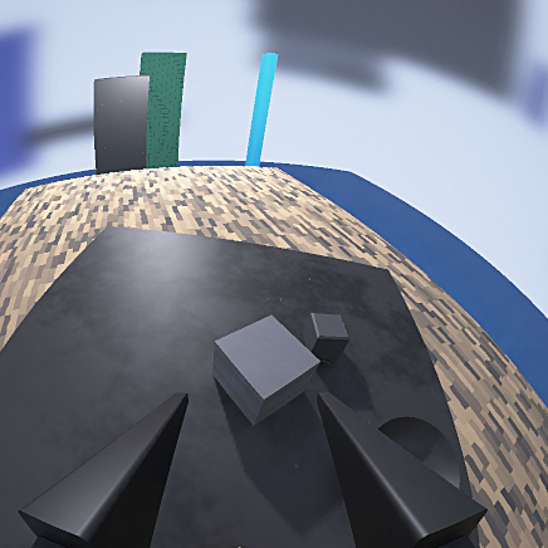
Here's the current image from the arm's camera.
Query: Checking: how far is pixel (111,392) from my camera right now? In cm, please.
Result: 14.8
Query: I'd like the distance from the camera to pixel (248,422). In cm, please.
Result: 15.5
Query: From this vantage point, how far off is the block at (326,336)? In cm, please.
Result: 19.6
